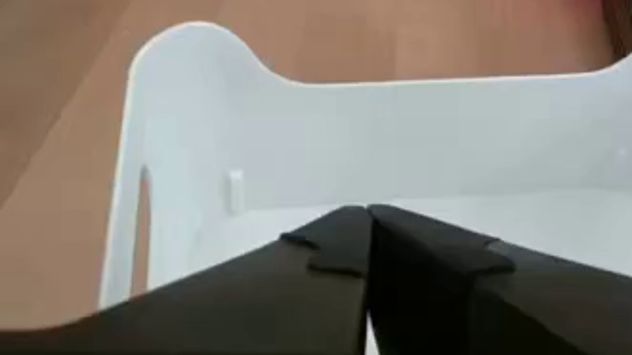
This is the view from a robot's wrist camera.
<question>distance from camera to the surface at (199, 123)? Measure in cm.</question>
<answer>20.7 cm</answer>
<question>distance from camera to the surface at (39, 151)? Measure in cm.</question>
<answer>25.6 cm</answer>
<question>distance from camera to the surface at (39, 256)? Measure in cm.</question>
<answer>22.1 cm</answer>
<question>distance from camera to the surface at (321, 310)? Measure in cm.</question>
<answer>5.2 cm</answer>
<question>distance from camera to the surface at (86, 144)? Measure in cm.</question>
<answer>26.2 cm</answer>
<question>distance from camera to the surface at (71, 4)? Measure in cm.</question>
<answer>33.6 cm</answer>
